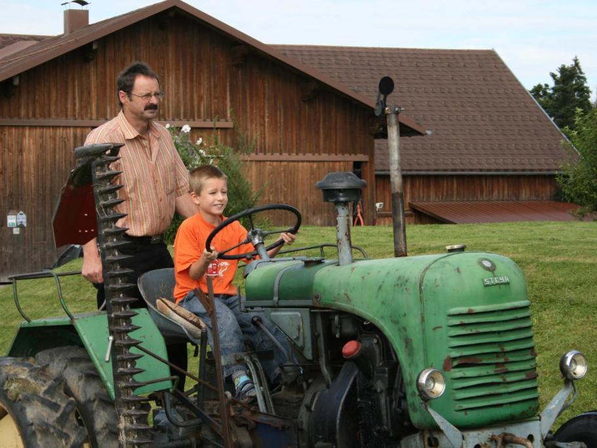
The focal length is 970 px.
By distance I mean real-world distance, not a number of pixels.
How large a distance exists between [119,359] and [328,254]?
26.5 ft

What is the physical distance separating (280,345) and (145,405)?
69cm

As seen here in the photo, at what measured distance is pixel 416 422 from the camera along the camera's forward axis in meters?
3.74

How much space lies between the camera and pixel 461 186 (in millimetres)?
27211

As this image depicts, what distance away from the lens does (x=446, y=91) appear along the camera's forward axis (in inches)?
1165

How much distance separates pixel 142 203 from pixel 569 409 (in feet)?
10.1

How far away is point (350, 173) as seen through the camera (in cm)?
442

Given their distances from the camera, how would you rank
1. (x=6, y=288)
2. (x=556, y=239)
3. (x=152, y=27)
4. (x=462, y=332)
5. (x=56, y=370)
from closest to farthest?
(x=462, y=332)
(x=56, y=370)
(x=556, y=239)
(x=6, y=288)
(x=152, y=27)

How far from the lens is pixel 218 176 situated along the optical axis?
5.09 metres

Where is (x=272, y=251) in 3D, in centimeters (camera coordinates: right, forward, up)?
(-14, 525, -15)

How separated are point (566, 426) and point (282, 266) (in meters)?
1.50

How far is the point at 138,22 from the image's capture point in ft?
64.6

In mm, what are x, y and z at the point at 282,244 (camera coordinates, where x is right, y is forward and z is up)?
(-83, 5074, -107)

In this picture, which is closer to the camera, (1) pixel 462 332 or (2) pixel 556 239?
(1) pixel 462 332

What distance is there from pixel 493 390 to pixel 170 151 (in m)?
2.59

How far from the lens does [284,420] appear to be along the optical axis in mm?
4379

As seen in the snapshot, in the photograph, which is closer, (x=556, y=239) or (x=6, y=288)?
(x=556, y=239)

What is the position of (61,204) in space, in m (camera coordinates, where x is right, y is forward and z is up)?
(-1.04, 4.24, 0.09)

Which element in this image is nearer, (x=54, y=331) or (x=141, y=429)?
(x=141, y=429)

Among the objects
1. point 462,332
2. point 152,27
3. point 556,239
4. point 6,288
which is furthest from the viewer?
point 152,27

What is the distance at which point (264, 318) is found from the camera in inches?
185

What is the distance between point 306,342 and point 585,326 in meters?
4.27

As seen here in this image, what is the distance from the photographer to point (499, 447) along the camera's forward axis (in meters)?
3.72
